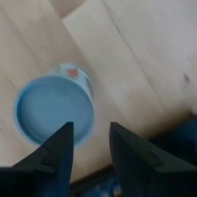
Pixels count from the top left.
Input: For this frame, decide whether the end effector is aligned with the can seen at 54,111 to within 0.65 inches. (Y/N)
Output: N
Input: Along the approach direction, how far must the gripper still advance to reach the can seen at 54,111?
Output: 0.029 metres in the pointing direction.
